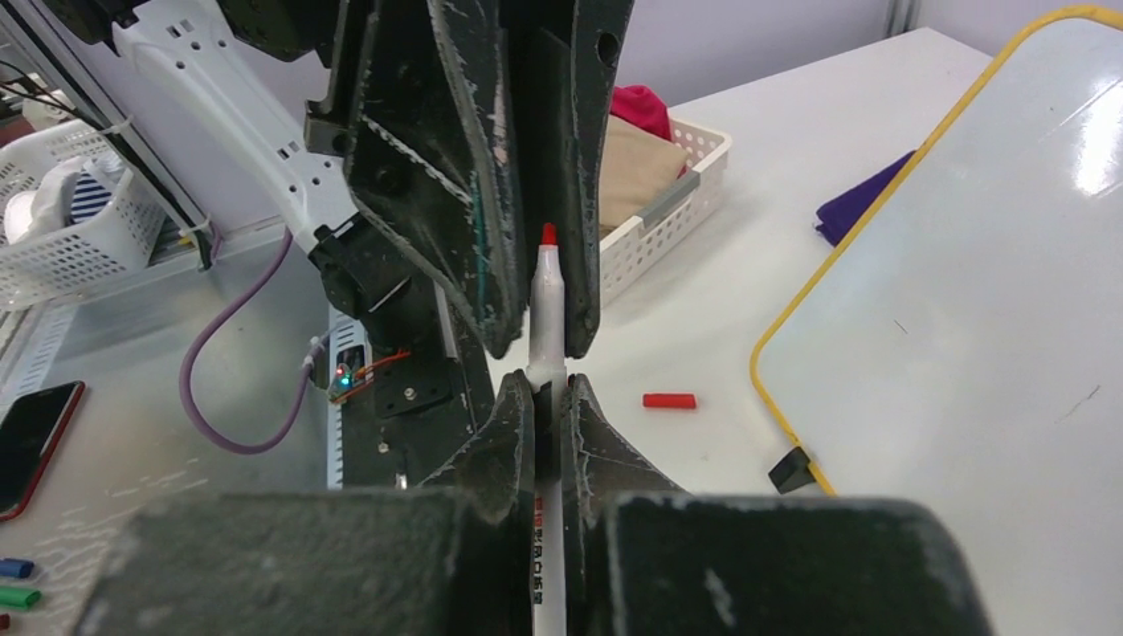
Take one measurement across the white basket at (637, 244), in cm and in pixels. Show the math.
Actual size ≈ 19.0 cm
Opposite edges: (619, 293), (714, 131)
Apparent size = √((714 − 619)² + (293 − 131)²) = 188 px
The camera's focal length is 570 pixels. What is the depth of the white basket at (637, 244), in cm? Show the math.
Distance from the camera = focal length × actual size / apparent size = 570 × 19.0 / 188 = 57.6 cm
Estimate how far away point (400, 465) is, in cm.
46.9
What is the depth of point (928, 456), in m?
0.315
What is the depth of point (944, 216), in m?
0.323
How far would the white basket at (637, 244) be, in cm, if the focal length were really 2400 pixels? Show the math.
Distance from the camera = focal length × actual size / apparent size = 2400 × 19.0 / 188 = 242.6 cm
